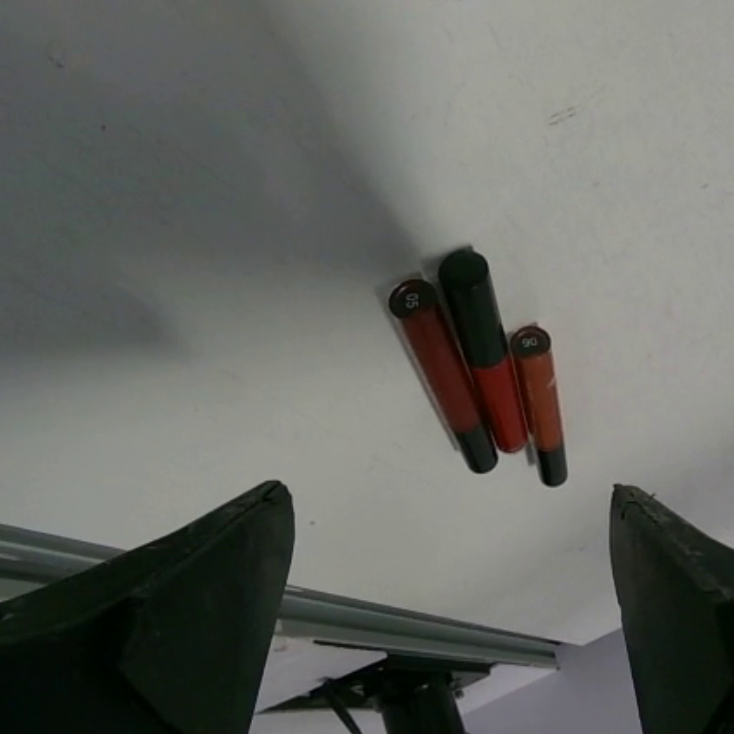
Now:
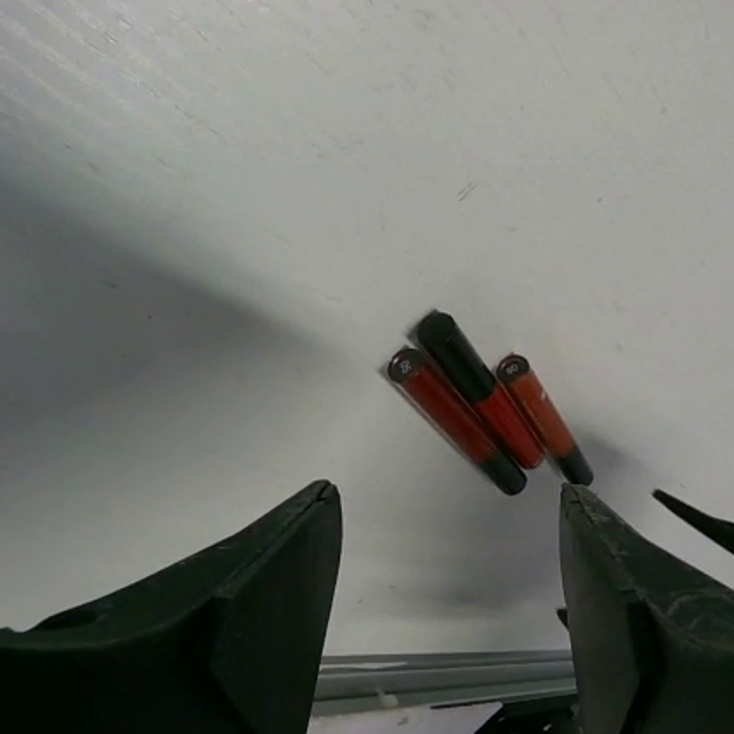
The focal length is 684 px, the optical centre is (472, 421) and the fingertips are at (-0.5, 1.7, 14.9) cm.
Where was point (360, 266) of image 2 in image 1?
[401, 161]
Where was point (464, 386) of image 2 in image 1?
[470, 344]
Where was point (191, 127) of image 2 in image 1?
out of view
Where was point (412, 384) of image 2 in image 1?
[412, 323]
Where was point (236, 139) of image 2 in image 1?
out of view
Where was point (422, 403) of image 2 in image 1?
[416, 348]
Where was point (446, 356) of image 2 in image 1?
[463, 305]
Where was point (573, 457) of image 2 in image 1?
[555, 454]
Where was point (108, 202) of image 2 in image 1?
out of view
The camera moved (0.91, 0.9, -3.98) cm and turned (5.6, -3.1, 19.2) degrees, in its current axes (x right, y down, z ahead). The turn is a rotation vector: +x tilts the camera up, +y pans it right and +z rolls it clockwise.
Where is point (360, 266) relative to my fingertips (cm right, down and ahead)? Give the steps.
In image 1: (401, 161)
Lens distortion: small
Corrected for the turn = (401, 161) rotated by (-5.6, 3.1, -19.2) degrees = (371, 265)
Disparity in x = 371 - 360 = 11 px
Pixels from centre = 371 - 472 = -101 px
Depth = (focal length × move right - pixels from centre × move ahead) / disparity = (684 × 0.91 - (-101) × (-3.98)) / 11 = (622.44 - 401.98) / 11 = 220.46 / 11 = 20.0 cm
Right of the camera = (x - centre x) × depth / focal length = (360 - 472) × 20.0 / 684 = -3.3 cm
Down from the camera = (y - centre y) × depth / focal length = (266 - 421) × 20.0 / 684 = -4.5 cm
Offset = (right, down, depth) - fingertips = (-3.3, -4.5, 20.0) - (-0.5, 1.7, 14.9) = (-2.8, -6.2, 5.1) cm
Would the fingertips close on that exact spot? no
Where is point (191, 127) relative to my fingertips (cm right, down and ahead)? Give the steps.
In image 1: out of view, so can't triangulate
Estimated depth ≈ 14.7 cm
Right of the camera = (x - centre x) × depth / focal length = (191 - 472) × 14.7 / 684 = -6.0 cm
Down from the camera = (y - centre y) × depth / focal length = (127 - 421) × 14.7 / 684 = -6.3 cm
Offset = (right, down, depth) - fingertips = (-6.0, -6.3, 14.7) - (-0.5, 1.7, 14.9) = (-5.5, -8.0, -0.2) cm
Would the fingertips close on that exact spot? no
